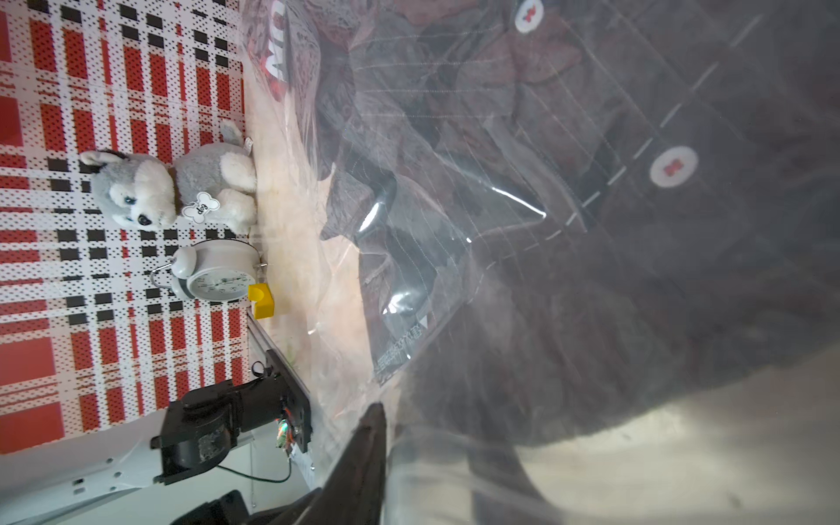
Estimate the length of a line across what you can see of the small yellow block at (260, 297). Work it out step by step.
Actual size ≈ 6.0 cm
Edges: (256, 283), (266, 317)
Size in pixels = √((266 − 256)² + (317 − 283)²) = 35 px
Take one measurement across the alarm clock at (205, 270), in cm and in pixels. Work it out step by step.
Actual size ≈ 9.5 cm
Edges: (205, 240), (205, 299)
Size in pixels = 299 − 240 = 59 px
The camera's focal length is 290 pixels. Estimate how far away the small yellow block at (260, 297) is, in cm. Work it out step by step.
Depth = focal length × actual size ÷ size in pixels = 290 × 6.0 ÷ 35 = 49.7 cm
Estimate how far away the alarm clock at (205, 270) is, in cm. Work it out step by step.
Depth = focal length × actual size ÷ size in pixels = 290 × 9.5 ÷ 59 = 46.7 cm
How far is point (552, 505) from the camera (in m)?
0.138
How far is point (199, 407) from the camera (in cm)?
38.9
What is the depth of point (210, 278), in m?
0.487
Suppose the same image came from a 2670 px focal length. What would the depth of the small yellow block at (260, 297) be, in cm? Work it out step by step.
Depth = focal length × actual size ÷ size in pixels = 2670 × 6.0 ÷ 35 = 457.7 cm
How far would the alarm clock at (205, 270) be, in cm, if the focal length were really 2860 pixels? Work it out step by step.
Depth = focal length × actual size ÷ size in pixels = 2860 × 9.5 ÷ 59 = 460.5 cm
